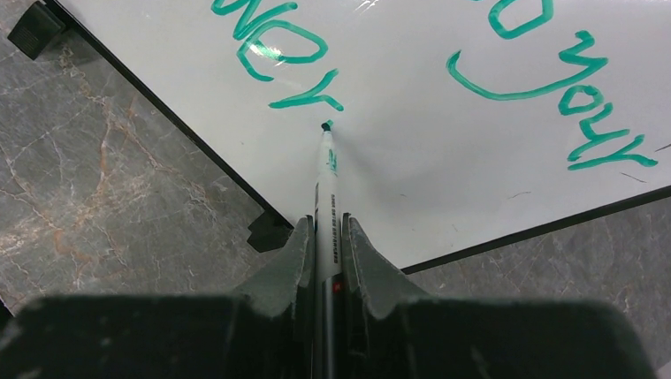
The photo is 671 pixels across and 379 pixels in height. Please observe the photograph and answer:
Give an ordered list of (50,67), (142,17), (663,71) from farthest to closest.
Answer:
(50,67), (142,17), (663,71)

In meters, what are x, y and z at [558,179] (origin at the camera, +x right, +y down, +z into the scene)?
(0.100, -0.004, 0.170)

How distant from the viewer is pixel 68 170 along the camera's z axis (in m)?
0.210

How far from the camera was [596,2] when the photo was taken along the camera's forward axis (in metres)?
0.125

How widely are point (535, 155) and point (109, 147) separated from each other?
0.721ft

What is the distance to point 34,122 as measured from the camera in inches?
7.83

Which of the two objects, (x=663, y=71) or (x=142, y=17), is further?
(x=142, y=17)

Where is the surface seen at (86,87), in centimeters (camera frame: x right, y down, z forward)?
(-13.4, -5.5, 20.3)

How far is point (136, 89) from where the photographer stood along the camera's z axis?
0.212 metres

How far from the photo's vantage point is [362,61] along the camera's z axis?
0.156 metres

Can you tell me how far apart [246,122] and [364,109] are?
0.198ft

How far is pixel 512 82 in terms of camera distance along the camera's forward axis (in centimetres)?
14.8

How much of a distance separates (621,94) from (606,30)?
2.7cm

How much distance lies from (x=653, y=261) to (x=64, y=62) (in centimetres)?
56.0

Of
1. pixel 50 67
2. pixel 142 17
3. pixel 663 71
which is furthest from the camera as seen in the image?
pixel 50 67

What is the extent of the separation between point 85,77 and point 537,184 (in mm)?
235

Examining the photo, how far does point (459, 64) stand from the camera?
14.8 centimetres

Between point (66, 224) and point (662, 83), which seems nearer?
point (662, 83)

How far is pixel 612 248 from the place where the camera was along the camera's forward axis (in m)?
0.389

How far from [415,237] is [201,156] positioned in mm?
136

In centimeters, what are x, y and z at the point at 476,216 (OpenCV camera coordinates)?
(7.2, 1.3, 19.3)

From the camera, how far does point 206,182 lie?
236 mm

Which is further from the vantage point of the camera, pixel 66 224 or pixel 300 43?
pixel 66 224
